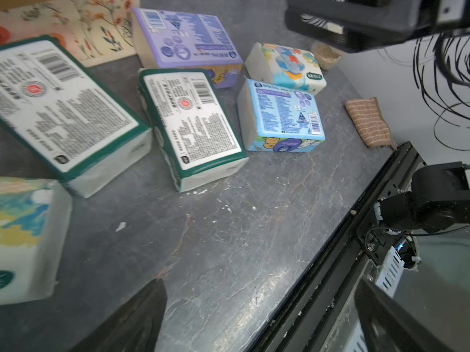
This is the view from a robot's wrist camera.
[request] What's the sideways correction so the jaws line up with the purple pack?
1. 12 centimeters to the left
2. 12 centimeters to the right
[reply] 1
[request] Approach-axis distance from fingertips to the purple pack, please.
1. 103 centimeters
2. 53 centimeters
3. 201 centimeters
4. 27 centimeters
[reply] 4
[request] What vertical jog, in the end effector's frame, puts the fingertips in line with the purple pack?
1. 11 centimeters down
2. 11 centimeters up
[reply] 2
